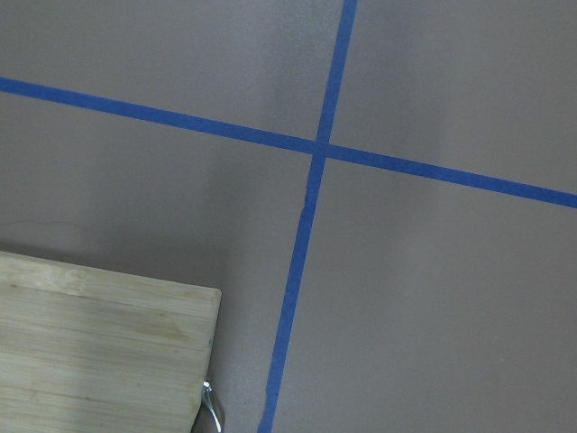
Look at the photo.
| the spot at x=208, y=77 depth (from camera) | 31.4 cm. |
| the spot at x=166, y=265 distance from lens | 30.9 cm. |
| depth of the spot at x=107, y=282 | 28.8 cm. |
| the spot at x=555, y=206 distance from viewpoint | 32.7 cm. |
